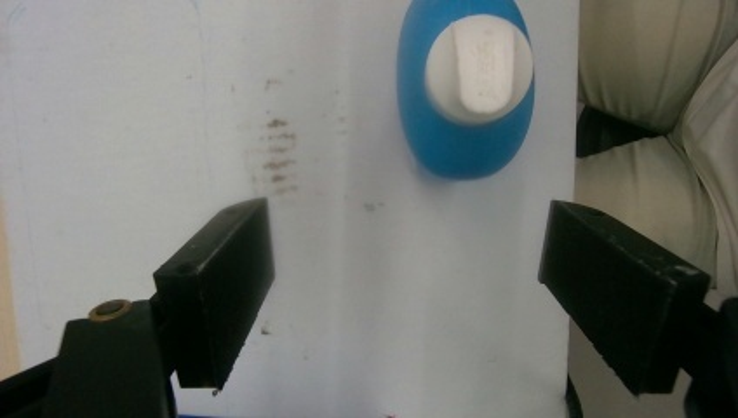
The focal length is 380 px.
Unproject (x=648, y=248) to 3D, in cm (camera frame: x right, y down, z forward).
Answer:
(5.6, 0.8, 7.5)

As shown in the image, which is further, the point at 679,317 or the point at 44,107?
the point at 44,107

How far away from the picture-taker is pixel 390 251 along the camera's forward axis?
31.6 cm

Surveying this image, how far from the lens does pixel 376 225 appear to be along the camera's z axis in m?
0.32

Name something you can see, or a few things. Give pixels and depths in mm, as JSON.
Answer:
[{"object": "white flip cap", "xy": [481, 67], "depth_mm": 109}]

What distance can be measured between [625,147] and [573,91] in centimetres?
24.1

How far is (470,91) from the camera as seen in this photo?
109 mm

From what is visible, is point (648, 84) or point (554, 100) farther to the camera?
point (648, 84)

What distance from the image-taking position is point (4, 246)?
349 millimetres

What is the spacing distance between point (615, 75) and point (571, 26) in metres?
0.19

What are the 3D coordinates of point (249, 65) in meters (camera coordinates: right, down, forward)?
(-0.099, -0.119, 0.310)

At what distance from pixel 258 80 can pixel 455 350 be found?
0.918ft

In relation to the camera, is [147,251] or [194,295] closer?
[194,295]

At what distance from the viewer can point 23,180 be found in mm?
340

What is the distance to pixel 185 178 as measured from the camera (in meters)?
0.33

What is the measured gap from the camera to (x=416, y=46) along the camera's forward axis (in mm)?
133

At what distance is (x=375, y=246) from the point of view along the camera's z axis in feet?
1.04

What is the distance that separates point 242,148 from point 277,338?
0.551 ft
